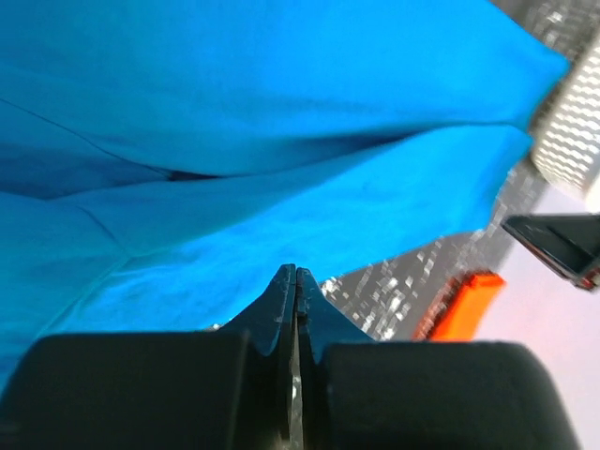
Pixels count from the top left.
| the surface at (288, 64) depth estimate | 6.2 in |
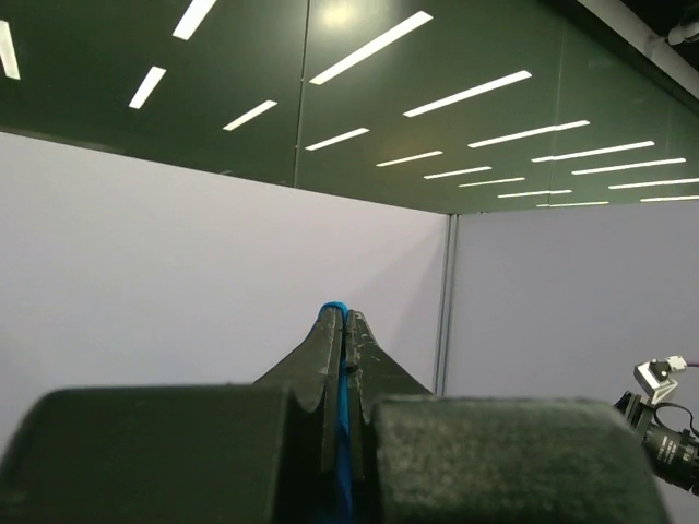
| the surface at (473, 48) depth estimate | 54.4 in |
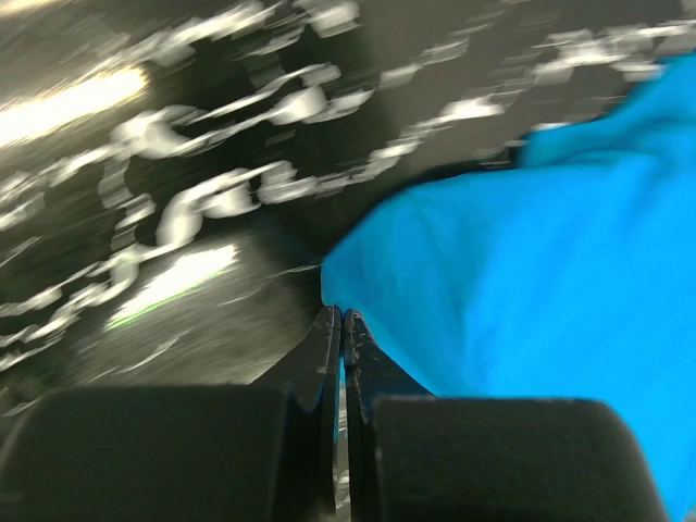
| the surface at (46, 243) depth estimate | 7.8 in |
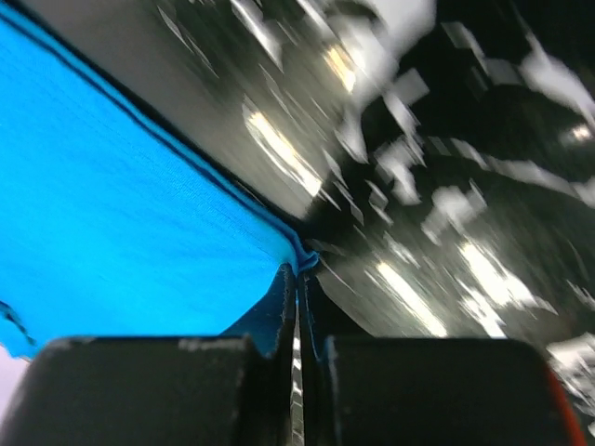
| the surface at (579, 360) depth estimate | 5.1 in |
